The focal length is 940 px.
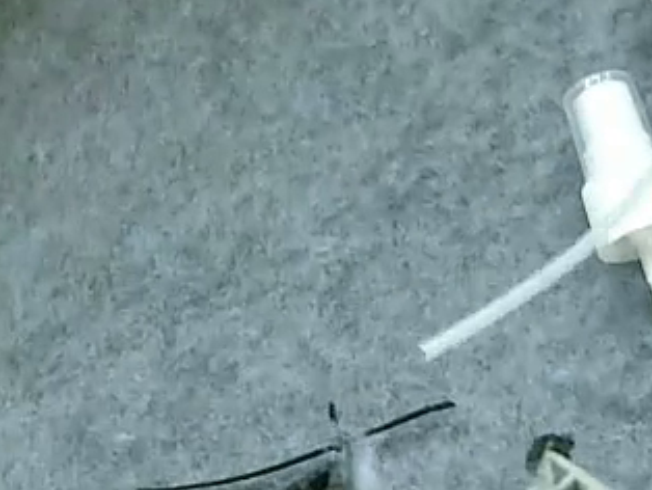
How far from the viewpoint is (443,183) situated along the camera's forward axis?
25.8 centimetres

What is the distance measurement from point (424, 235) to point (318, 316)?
0.039 m

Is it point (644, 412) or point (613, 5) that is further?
point (613, 5)

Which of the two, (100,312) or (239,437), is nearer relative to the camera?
(239,437)

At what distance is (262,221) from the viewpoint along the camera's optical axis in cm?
28.5

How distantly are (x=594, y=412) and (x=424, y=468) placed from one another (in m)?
0.049

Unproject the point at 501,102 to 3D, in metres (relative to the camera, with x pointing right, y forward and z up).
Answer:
(0.047, 0.254, 0.038)

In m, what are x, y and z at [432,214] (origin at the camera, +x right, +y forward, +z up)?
(0.029, 0.258, 0.008)

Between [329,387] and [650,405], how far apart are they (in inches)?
3.53

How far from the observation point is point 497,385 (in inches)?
9.53

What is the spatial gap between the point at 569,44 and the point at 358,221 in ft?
0.242

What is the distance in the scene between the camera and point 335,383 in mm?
265

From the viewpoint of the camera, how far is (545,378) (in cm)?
23.6

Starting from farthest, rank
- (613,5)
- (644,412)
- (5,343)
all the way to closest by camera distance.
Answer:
(5,343)
(613,5)
(644,412)

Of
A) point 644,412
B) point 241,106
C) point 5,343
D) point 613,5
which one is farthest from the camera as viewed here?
point 5,343

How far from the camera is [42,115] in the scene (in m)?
0.334

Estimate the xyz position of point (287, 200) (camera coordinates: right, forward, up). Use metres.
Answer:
(-0.011, 0.282, 0.013)

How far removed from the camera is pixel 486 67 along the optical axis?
0.257 metres

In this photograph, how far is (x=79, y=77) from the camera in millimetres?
328

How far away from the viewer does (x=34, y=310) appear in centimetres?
32.4

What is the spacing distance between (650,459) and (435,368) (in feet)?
0.200

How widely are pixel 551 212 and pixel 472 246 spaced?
0.023 meters

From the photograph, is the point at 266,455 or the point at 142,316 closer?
the point at 266,455
